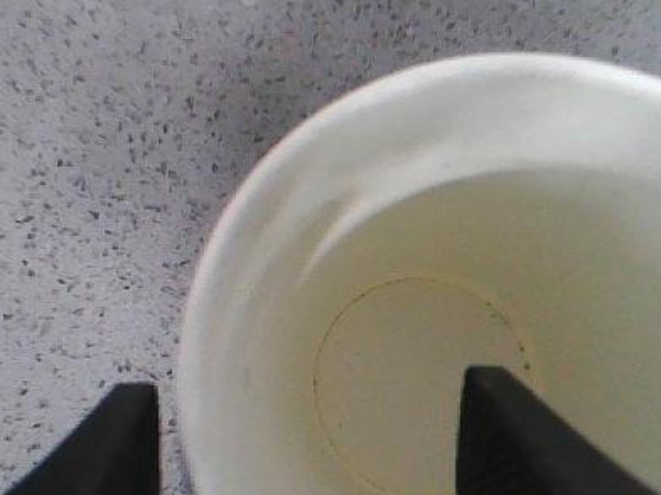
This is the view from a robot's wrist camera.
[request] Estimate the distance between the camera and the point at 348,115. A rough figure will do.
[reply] 116 millimetres.
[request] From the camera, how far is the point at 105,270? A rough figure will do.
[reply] 243 millimetres.
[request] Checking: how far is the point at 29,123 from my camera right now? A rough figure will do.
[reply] 252 millimetres.
